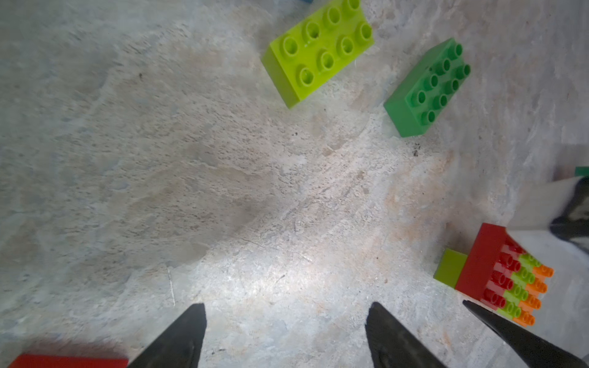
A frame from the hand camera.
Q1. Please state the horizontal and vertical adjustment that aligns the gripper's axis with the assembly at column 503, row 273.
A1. right 18.1 cm, then down 4.5 cm

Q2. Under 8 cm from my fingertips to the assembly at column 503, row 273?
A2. no

